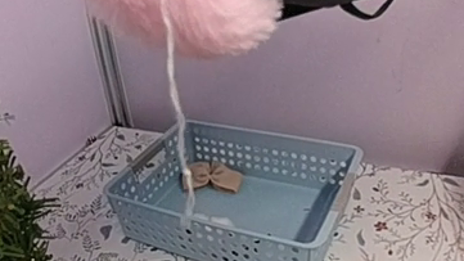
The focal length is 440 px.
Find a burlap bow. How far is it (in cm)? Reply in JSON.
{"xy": [215, 174], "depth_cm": 67.2}
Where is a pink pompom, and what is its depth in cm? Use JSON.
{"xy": [217, 22], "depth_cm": 10.6}
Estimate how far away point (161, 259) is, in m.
0.549
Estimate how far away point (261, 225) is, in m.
0.583
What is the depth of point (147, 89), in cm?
90.3
